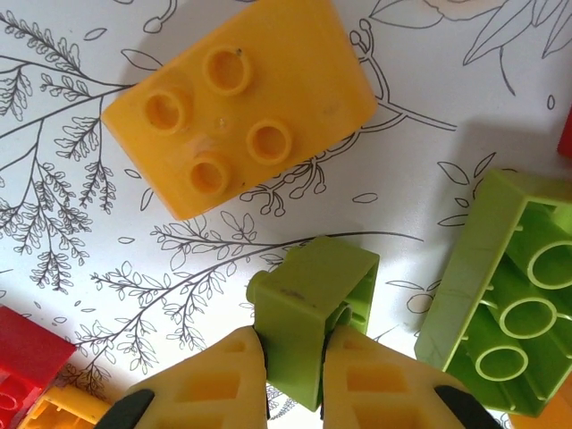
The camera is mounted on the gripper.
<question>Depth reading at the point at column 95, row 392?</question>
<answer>14.8 cm</answer>
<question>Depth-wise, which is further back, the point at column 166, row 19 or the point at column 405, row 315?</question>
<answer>The point at column 405, row 315</answer>
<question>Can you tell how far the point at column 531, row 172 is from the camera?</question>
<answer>9.1 cm</answer>
